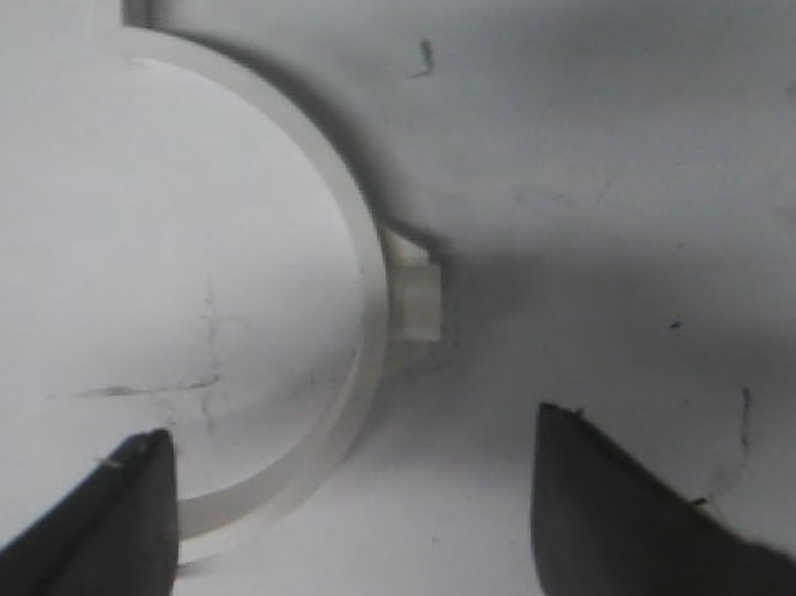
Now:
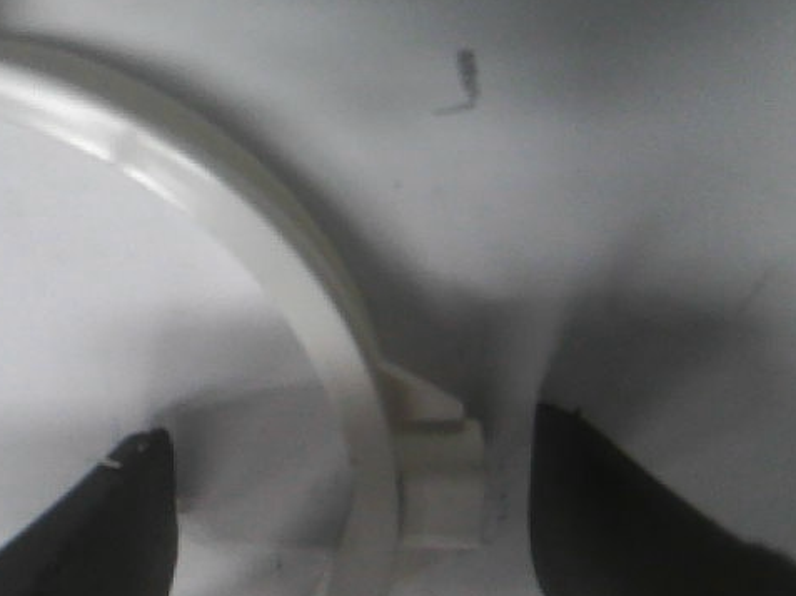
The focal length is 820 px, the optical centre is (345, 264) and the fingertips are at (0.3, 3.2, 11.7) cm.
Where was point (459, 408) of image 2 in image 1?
[426, 255]
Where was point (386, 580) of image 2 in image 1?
[381, 362]
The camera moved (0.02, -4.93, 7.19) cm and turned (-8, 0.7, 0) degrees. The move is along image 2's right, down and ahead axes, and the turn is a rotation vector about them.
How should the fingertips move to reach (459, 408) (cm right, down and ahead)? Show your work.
Match in image 1: (426, 255)
Lens distortion: small
Without the rotation = (426, 255) rotated by (8, -0.7, 0) degrees = (417, 140)
Shift in y = 140 - 408 = -268 px
Pixels from centre = 140 - 264 = -124 px
Depth = (focal length * move down - pixels from centre * move ahead) / shift = (820 * (-4.93) - (-124) * 7.19) / (-268) = (-4042.6 - (-891.56)) / (-268) = -3151.04 / (-268) = 11.8 cm
Right of the camera = (x - centre x) * depth / focal length = (459 - 345) * 11.8 / 820 = 1.6 cm
Down from the camera = (y - centre y) * depth / focal length = (408 - 264) * 11.8 / 820 = 2.1 cm
Offset = (right, down, depth) - fingertips = (1.6, 2.1, 11.8) - (0.3, 3.2, 11.7) = (1.3, -1.1, 0.1) cm
Between the fingers? maybe
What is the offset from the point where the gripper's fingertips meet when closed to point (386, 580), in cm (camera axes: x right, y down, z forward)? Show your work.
Match in image 1: (381, 362)
Lens distortion: small
Without the rotation = (381, 362) rotated by (8, -0.7, 0) degrees = (371, 247)
Shift in y = 247 - 580 = -333 px
Pixels from centre = 247 - 264 = -17 px
Depth = (focal length * move down - pixels from centre * move ahead) / shift = (820 * (-4.93) - (-17) * 7.19) / (-333) = (-4042.6 - (-122.23)) / (-333) = -3920.37 / (-333) = 11.8 cm
Right of the camera = (x - centre x) * depth / focal length = (386 - 345) * 11.8 / 820 = 0.6 cm
Down from the camera = (y - centre y) * depth / focal length = (580 - 264) * 11.8 / 820 = 4.5 cm
Offset = (right, down, depth) - fingertips = (0.6, 4.5, 11.8) - (0.3, 3.2, 11.7) = (0.3, 1.3, 0.1) cm
Between the fingers? maybe
